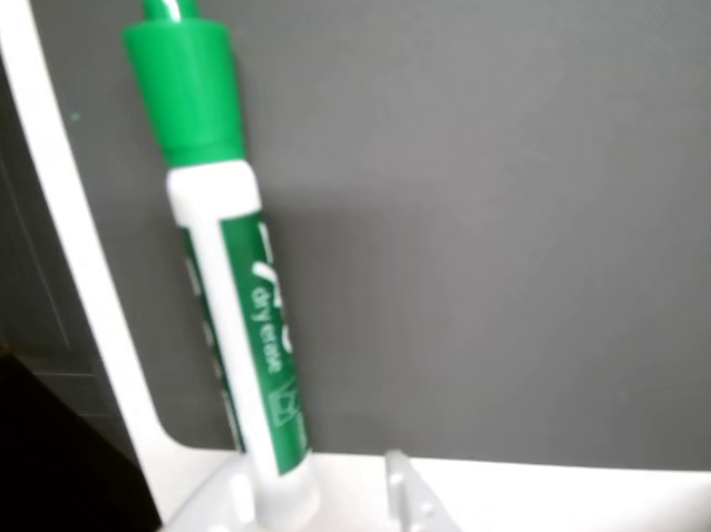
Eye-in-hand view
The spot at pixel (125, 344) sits 0.104 metres from the camera.
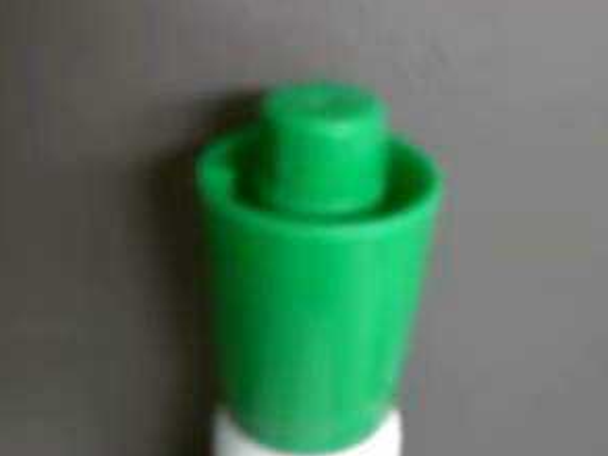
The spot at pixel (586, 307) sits 0.073 metres from the camera.
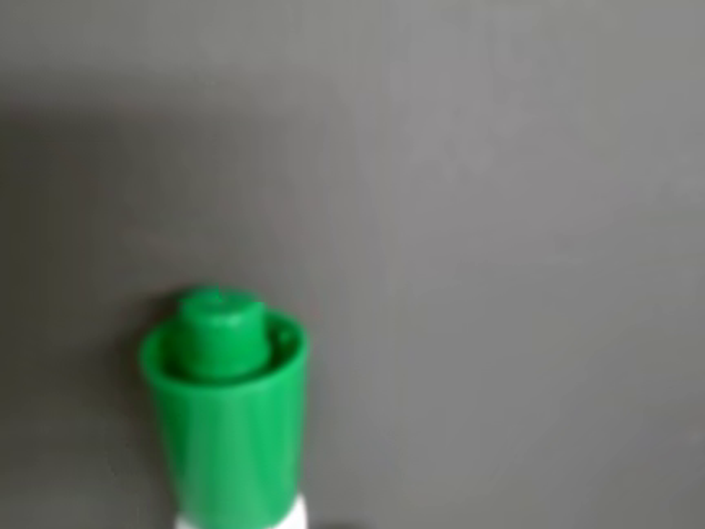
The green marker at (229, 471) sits 0.062 metres from the camera.
